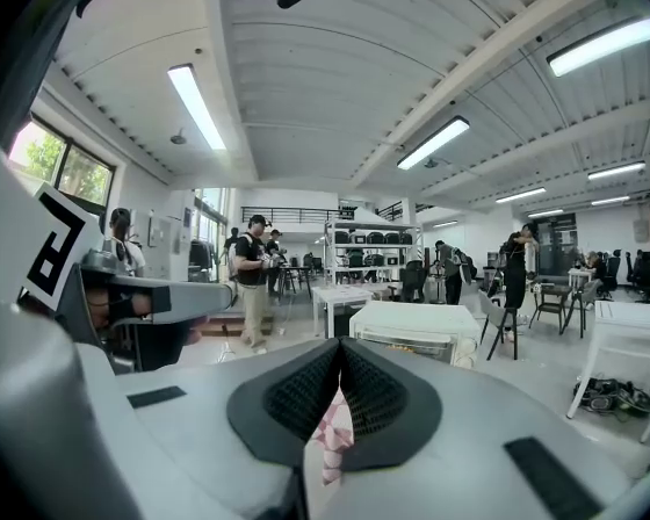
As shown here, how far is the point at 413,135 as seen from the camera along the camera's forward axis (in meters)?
1.86

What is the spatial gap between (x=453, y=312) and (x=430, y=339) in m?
0.18

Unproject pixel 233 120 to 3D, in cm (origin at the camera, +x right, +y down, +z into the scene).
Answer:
(-99.7, -144.7, 143.9)

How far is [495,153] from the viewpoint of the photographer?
181.9 cm

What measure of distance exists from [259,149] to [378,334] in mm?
2816

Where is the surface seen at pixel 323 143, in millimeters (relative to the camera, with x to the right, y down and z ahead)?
(-54, -1668, 2213)

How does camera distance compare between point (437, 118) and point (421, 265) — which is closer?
point (437, 118)

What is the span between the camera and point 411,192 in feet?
12.09

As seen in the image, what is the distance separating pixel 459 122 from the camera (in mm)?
1126

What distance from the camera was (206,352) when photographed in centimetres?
188.0

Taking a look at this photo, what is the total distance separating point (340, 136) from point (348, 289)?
212.3 cm

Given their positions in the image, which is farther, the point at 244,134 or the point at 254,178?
the point at 254,178

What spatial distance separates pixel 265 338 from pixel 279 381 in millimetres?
2731

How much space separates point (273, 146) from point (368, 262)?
2484 millimetres

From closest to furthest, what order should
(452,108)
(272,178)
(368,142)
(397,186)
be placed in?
(452,108)
(368,142)
(272,178)
(397,186)

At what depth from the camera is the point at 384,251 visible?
3.40 m

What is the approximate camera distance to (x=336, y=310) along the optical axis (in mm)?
2273

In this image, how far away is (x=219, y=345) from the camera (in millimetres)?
2098

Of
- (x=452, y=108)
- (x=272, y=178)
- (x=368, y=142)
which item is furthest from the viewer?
(x=272, y=178)

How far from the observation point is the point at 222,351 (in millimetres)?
1969

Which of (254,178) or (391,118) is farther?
(254,178)

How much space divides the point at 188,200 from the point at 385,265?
4.54m

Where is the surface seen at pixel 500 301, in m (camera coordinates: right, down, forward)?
(2.240, 0.571, 1.593)
